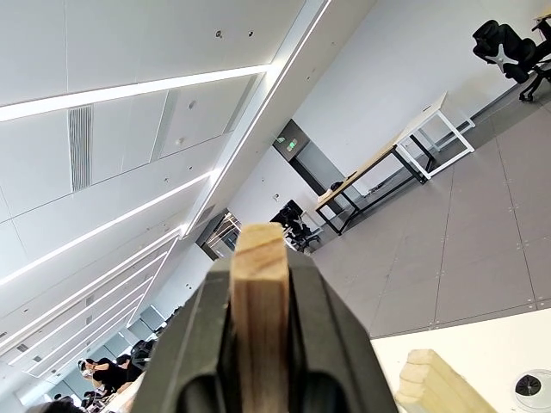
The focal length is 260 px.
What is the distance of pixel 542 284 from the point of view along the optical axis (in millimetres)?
1133

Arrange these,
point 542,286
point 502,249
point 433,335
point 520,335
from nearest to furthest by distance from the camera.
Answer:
point 520,335
point 433,335
point 542,286
point 502,249

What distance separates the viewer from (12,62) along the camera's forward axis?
128.4 cm

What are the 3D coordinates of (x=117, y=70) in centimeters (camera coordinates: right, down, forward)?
(-101.7, -106.8, 174.1)

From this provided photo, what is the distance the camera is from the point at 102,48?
1.568 m

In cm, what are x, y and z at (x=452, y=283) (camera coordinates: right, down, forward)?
(107.2, 31.4, 154.0)

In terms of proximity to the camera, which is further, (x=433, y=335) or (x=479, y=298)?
(x=479, y=298)

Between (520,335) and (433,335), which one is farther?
(433,335)

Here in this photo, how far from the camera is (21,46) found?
49.73 inches

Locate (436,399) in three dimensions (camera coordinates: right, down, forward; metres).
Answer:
(0.151, 0.153, 0.235)

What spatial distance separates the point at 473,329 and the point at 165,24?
7.473 ft

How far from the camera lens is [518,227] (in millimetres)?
1480

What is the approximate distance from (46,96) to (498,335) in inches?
88.21

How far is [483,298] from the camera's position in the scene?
4.302ft

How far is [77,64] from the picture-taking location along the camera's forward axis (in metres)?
1.532

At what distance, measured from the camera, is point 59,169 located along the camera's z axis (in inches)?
78.51

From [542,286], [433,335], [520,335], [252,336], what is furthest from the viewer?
[542,286]

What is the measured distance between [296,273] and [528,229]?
1.952 m

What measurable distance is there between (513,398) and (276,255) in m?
0.425

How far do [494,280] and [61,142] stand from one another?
111.06 inches

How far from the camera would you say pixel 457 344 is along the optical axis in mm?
431

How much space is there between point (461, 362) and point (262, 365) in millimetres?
477

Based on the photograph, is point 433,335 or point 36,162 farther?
point 36,162
